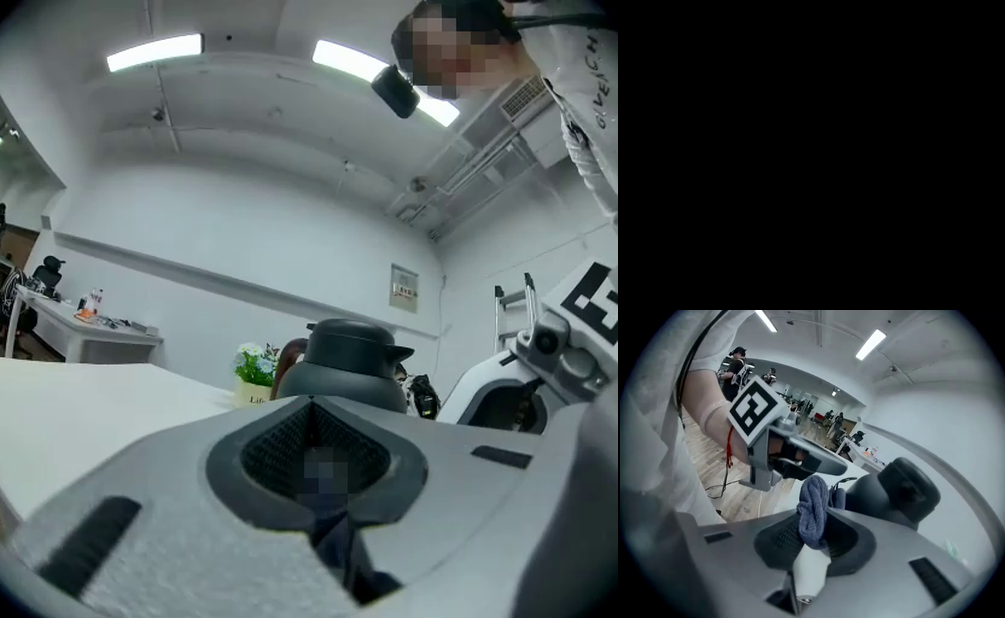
Tell me the distance from the camera to the spot at 875,389. Give it in m.
Answer:
The depth is 2.70 m.
distance camera the spot at 874,404
Give it in m.
Answer:
Its depth is about 2.91 m.
Can you tell how far the spot at 885,444 is from the camera? Give it in m.
Answer:
Around 2.02 m.
